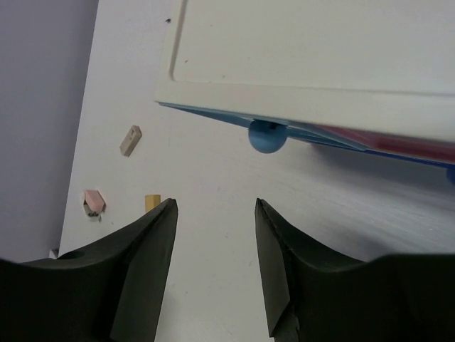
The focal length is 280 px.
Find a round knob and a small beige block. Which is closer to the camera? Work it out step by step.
Round knob: pixel (267, 137), depth: about 12.9 cm
Small beige block: pixel (129, 140), depth: about 45.9 cm
Depths: 12.9 < 45.9
Answer: round knob
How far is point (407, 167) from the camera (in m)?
0.20
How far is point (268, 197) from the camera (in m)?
0.28
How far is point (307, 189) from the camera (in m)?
0.25
